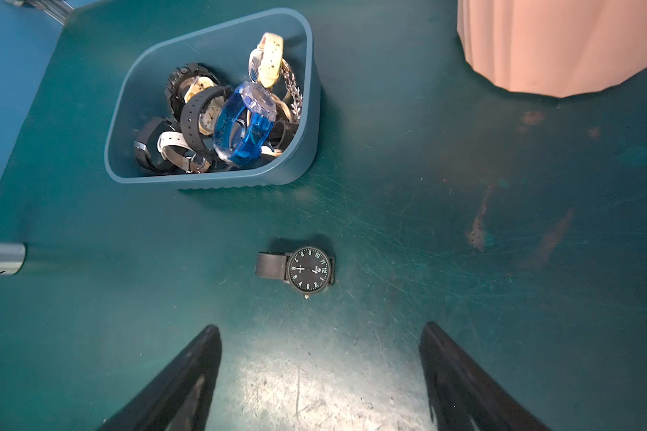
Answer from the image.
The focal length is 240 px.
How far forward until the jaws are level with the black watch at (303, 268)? 11.1cm along the approach axis.
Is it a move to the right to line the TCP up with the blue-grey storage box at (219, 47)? no
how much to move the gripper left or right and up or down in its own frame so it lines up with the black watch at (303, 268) To line the gripper up with the black watch at (303, 268) in its own frame, it should move 1.0cm left and 5.7cm down.
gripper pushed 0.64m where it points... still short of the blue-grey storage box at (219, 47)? no
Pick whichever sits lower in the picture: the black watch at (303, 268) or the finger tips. The finger tips are lower in the picture.
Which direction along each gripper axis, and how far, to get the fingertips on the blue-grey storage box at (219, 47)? Move the gripper 11.1cm left, 11.7cm up and 26.2cm forward.
